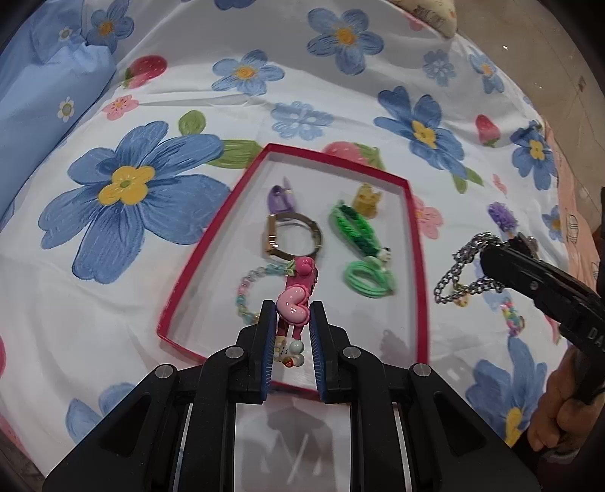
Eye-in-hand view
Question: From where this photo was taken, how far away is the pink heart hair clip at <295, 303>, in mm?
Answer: 117 millimetres

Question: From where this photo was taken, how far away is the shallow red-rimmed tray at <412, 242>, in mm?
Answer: 245 millimetres

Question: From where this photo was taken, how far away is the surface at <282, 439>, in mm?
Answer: 122 millimetres

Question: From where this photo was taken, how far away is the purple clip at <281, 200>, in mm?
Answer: 261 millimetres

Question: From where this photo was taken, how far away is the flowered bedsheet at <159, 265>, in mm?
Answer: 190 millimetres

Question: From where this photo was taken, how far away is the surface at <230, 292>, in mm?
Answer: 198 millimetres

